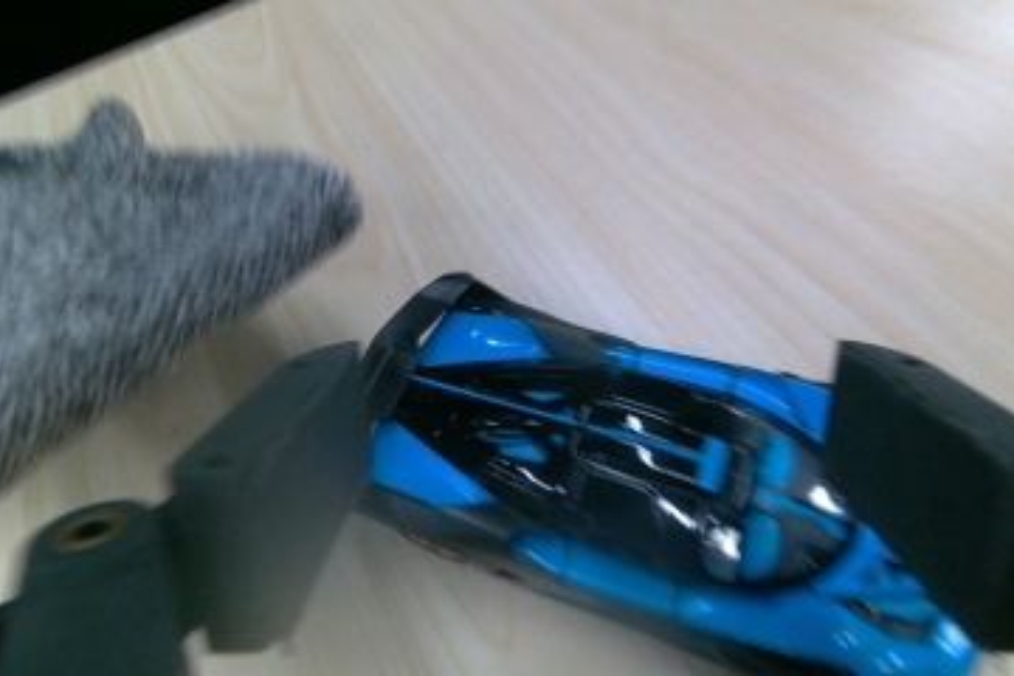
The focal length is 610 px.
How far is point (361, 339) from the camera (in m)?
0.204
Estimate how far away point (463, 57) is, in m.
0.284
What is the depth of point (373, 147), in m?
0.259
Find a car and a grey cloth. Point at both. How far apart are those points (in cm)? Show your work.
Car: at (595, 463), depth: about 13.5 cm
Grey cloth: at (139, 240), depth: about 12.7 cm
Difference across the image: about 10.7 cm
Depth difference = 13.5 - 12.7 = 0.8 cm
Distance = sqrt(difference across the image^2 + depth difference^2) = sqrt(10.7^2 + 0.8^2) = 10.7 cm
